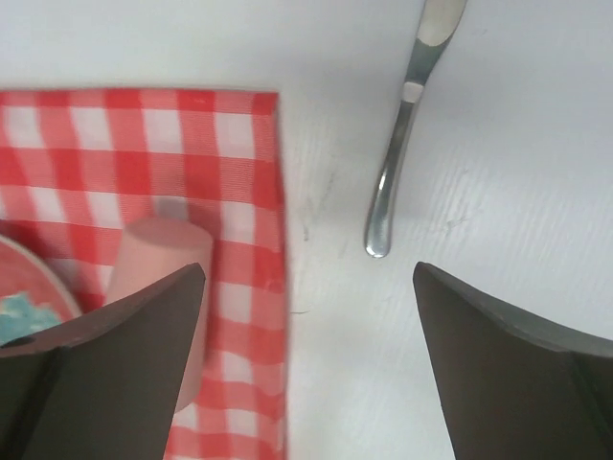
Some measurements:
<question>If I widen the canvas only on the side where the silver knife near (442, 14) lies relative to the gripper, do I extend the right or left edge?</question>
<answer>right</answer>
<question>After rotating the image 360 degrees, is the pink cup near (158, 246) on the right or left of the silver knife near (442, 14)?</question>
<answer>left</answer>
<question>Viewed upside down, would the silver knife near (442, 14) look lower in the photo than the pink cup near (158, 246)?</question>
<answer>yes</answer>
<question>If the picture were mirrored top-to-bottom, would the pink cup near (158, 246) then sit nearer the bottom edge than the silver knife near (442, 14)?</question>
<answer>no</answer>
